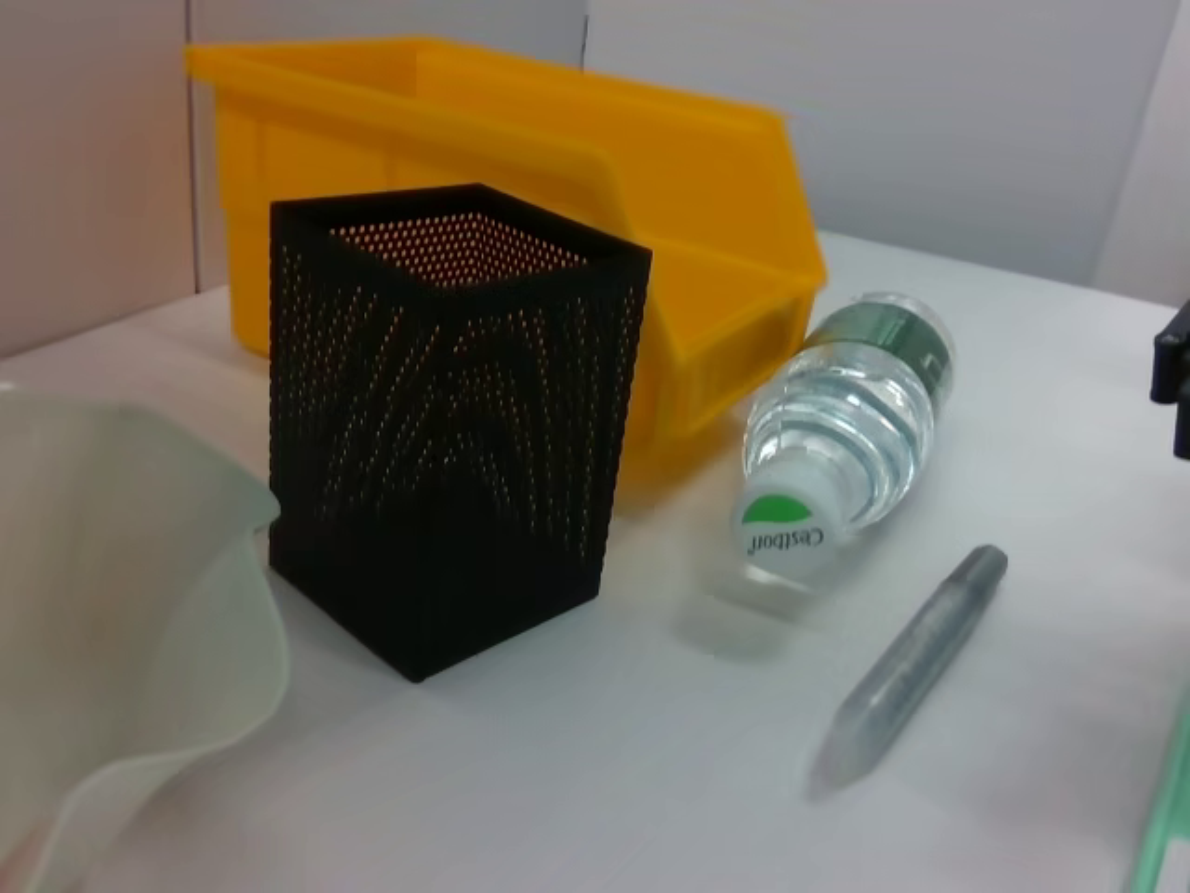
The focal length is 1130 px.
### How long is the pen holder at (456, 324) in cm? A rough figure will do.
~13 cm

### What width must the gripper clear to close on the pen holder at (456, 324) in cm? A rough figure will do.
~10 cm

### Of the bottle at (841, 428) and the pen holder at (456, 324), which is a longer way from the camera?
the bottle

